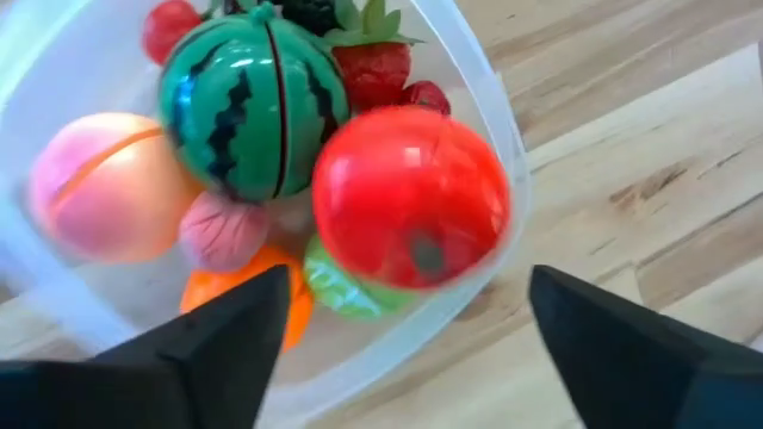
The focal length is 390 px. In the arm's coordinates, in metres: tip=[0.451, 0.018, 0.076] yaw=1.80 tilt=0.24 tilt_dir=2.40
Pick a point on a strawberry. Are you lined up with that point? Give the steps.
Strawberry: pixel (376, 66)
Going straight down, the gripper lands at: (420, 285)
Offset right in the image ≈ -0.005 m
Offset up in the image ≈ 0.065 m
Image right, in the arm's axes = (cos(yaw), sin(yaw)) = (cos(1.80), sin(1.80)) = (-0.227, 0.974)
Image up, in the arm's axes = (-sin(yaw), cos(yaw)) = (-0.974, -0.227)
Move = offset right × image right + offset up × image up = -0.005 × (-0.227, 0.974) + 0.065 × (-0.974, -0.227) = (-0.062, -0.020) m
Target = tip + move = (0.451, 0.018) + (-0.062, -0.020) = (0.389, -0.002) m
Length of the move = √((-0.062)² + (-0.020)²) = 0.065 m
Lined up (within 0.02 m)? 0.065 ≥ 0.02, so no
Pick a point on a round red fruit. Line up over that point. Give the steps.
Round red fruit: pixel (411, 197)
Going straight down, the gripper lands at: (420, 285)
Offset right in the image ≈ -0.006 m
Offset up in the image ≈ 0.027 m
Image right, in the arm's axes = (cos(yaw), sin(yaw)) = (cos(1.80), sin(1.80)) = (-0.227, 0.974)
Image up, in the arm's axes = (-sin(yaw), cos(yaw)) = (-0.974, -0.227)
Move = offset right × image right + offset up × image up = -0.006 × (-0.227, 0.974) + 0.027 × (-0.974, -0.227) = (-0.025, -0.012) m
Target = tip + move = (0.451, 0.018) + (-0.025, -0.012) = (0.426, 0.006) m
Length of the move = √((-0.025)² + (-0.012)²) = 0.028 m
Lined up before moving (within 0.02 m)? 0.028 ≥ 0.02, so no
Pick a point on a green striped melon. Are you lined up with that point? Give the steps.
Green striped melon: pixel (250, 101)
Going straight down, the gripper lands at: (420, 285)
Offset right in the image ≈ -0.044 m
Offset up in the image ≈ 0.051 m
Image right, in the arm's axes = (cos(yaw), sin(yaw)) = (cos(1.80), sin(1.80)) = (-0.227, 0.974)
Image up, in the arm's axes = (-sin(yaw), cos(yaw)) = (-0.974, -0.227)
Move = offset right × image right + offset up × image up = -0.044 × (-0.227, 0.974) + 0.051 × (-0.974, -0.227) = (-0.040, -0.054) m
Target = tip + move = (0.451, 0.018) + (-0.040, -0.054) = (0.411, -0.036) m
Length of the move = √((-0.040)² + (-0.054)²) = 0.067 m
Lined up (within 0.02 m)? 0.067 ≥ 0.02, so no
